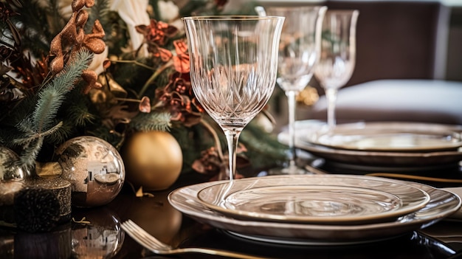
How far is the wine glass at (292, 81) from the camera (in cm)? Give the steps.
Opposite edges: (290, 7), (290, 173)
Real size ≈ 29.7 cm
Size in pixels = 173 - 7 = 166 px
Focal length ≈ 650 px
Distance = focal length × real size / size in pixels = 650 × 29.7 / 166 = 116.3 cm
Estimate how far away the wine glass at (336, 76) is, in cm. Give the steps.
Opposite edges: (349, 9), (329, 127)
Real size ≈ 25.3 cm
Size in pixels = √((349 - 329)² + (127 - 9)²) = 120 px
Distance = focal length × real size / size in pixels = 650 × 25.3 / 120 = 137.0 cm
